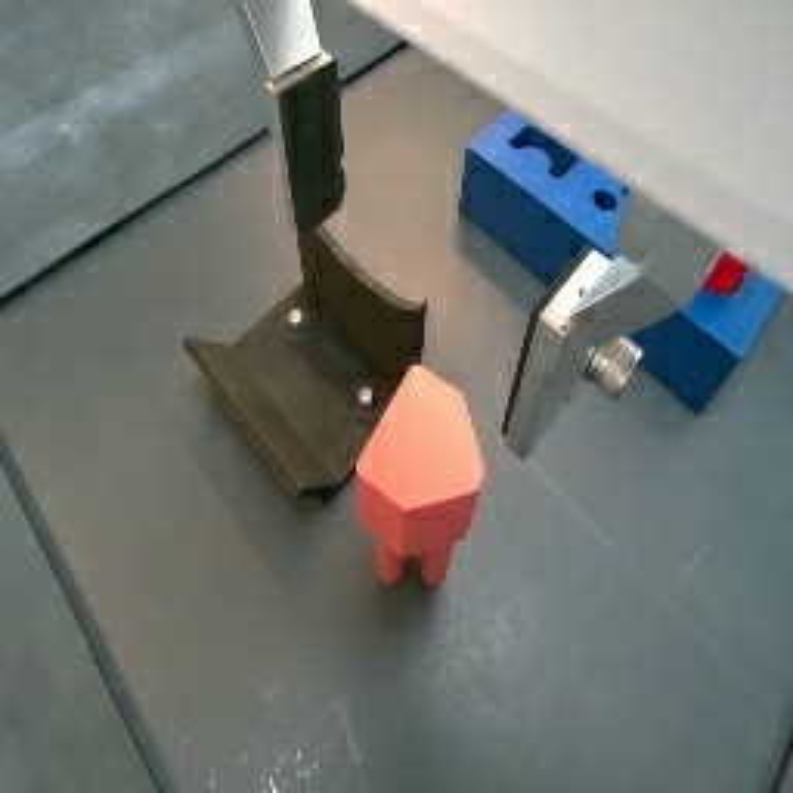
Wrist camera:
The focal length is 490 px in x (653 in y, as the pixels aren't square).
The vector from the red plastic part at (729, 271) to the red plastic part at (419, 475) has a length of 25 centimetres.
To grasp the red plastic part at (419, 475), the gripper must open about 5 centimetres.
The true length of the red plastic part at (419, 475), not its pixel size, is 10 centimetres.
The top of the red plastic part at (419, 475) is 10 centimetres above the table.
